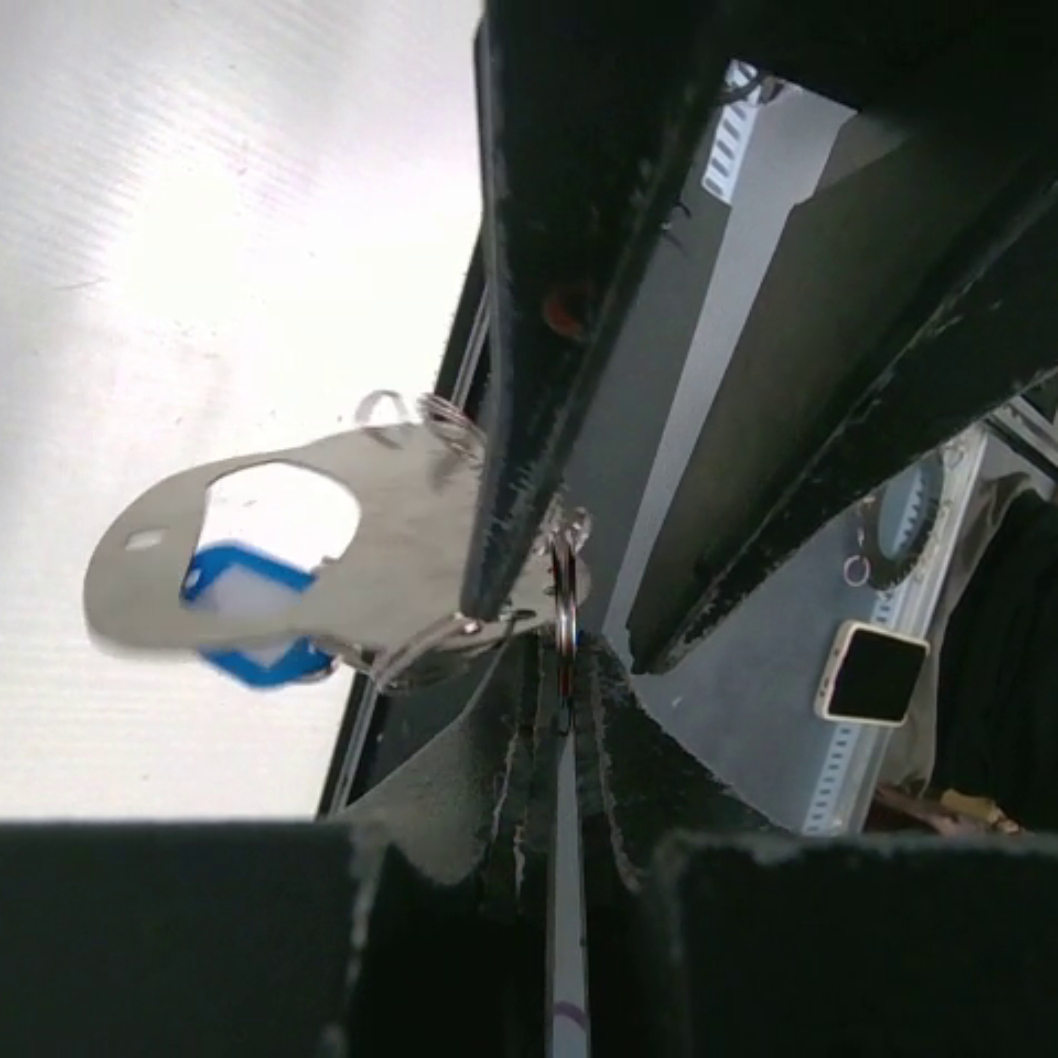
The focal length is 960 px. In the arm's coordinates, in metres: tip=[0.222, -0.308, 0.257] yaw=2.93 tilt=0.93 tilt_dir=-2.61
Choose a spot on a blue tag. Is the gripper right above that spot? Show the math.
Blue tag: pixel (232, 567)
Going straight down, the gripper lands at: (66, 438)
Offset right in the picture: about -0.026 m, after correcting for the viewing angle (in raw pixels, the point is right of the landing spot)
Offset up in the picture: about 0.006 m, after correcting for the viewing angle (in raw pixels, the point is below the landing spot)
Picture right, in the arm's axes = (cos(yaw), sin(yaw)) = (cos(2.93), sin(2.93)) = (-0.978, 0.210)
Picture up, in the arm's axes = (-sin(yaw), cos(yaw)) = (-0.210, -0.978)
Move = offset right * picture right + offset up * picture up = -0.026 * (-0.978, 0.210) + 0.006 * (-0.210, -0.978) = (0.024, -0.011) m
Target = tip + move = (0.222, -0.308) + (0.024, -0.011) = (0.246, -0.319) m
Distance to move = sqrt(0.024^2 + (-0.011)^2) = 0.026 m
Lined up (within 0.02 m)? 0.026 >= 0.02, so no
